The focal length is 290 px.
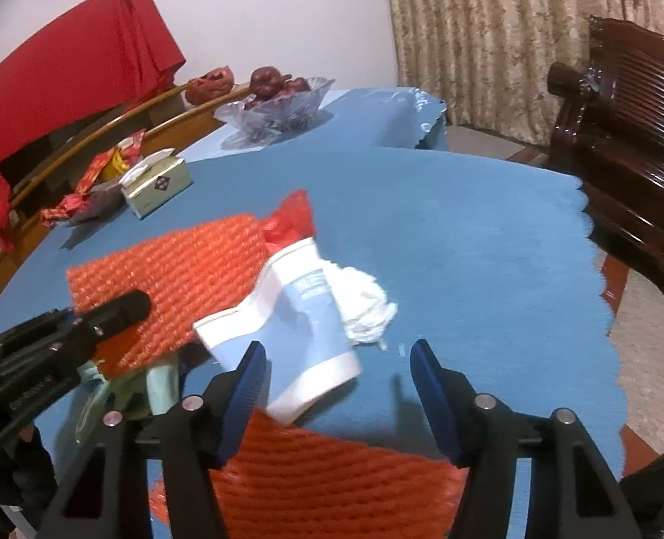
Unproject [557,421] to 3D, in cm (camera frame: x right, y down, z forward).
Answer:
(6.3, 4.3, 5.5)

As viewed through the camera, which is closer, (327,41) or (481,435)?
(481,435)

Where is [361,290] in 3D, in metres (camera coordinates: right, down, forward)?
(0.017, 0.013, 0.171)

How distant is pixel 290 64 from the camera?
59.18 inches

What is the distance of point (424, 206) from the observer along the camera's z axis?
0.864 ft

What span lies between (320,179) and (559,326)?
29.6 cm

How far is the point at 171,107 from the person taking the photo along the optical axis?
3.712ft

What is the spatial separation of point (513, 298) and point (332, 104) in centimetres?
69.4

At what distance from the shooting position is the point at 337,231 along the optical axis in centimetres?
26.3

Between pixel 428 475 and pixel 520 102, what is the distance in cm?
209.5

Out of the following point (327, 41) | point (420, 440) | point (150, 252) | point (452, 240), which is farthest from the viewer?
point (327, 41)

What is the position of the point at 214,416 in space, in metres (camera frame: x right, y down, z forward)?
(-0.032, 0.040, 0.068)

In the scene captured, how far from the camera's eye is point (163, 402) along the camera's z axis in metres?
0.144

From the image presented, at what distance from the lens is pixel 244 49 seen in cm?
128.6

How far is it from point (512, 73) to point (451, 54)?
47.3cm

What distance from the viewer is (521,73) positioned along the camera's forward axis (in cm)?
123.6

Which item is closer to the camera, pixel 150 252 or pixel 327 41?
pixel 150 252

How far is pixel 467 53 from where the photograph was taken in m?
1.429

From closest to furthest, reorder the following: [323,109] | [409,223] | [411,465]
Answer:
[411,465]
[409,223]
[323,109]

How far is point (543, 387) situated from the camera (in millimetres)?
126

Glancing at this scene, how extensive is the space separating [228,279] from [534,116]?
6.751 ft

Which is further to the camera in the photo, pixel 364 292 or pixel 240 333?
pixel 364 292

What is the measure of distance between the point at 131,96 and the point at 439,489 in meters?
1.401
